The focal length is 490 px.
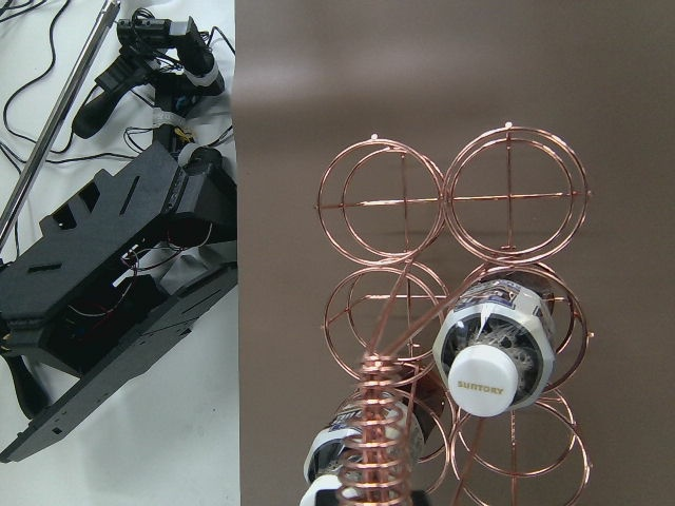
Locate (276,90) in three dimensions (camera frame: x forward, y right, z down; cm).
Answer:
(51.2, -6.4, -17.3)

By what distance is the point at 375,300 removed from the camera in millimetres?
499

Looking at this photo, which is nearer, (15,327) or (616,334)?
(616,334)

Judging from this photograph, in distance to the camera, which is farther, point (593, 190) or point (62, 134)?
point (62, 134)

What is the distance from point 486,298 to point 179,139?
0.476 metres

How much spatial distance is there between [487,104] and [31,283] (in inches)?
19.99

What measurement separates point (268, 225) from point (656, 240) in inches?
14.48

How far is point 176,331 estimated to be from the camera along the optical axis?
2.000ft

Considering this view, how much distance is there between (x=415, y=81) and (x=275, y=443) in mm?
404

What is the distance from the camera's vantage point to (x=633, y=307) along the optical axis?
0.441 m

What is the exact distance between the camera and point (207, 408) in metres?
0.667

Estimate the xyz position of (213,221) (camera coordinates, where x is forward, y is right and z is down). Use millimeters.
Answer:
(534, -135, -37)

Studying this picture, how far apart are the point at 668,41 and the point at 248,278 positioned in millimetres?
451

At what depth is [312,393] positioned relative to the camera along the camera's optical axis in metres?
0.520

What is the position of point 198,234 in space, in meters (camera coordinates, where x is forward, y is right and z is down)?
(0.595, -0.169, -0.026)

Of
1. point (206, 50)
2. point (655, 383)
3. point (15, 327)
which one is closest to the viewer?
point (655, 383)

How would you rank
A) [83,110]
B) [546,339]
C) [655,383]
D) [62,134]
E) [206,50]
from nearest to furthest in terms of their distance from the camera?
1. [546,339]
2. [655,383]
3. [206,50]
4. [83,110]
5. [62,134]

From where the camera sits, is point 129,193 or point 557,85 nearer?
point 557,85

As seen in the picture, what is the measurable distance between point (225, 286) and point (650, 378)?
44.5 centimetres

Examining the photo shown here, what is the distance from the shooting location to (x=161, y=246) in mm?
623

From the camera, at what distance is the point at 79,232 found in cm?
54.2

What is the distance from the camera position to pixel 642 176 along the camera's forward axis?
17.08 inches

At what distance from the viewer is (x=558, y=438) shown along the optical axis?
1.516 ft
